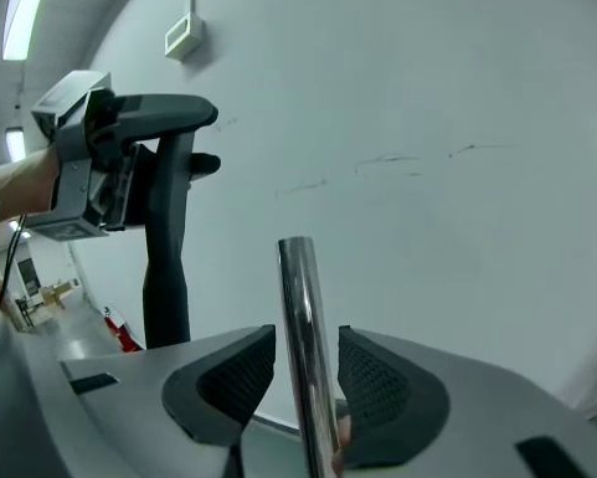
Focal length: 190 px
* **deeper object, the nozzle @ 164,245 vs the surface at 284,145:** surface at 284,145
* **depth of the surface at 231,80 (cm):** 28
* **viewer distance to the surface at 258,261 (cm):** 37
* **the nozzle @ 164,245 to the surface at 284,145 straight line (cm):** 23
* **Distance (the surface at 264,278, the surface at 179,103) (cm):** 32
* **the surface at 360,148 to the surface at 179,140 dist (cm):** 22
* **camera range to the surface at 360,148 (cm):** 24
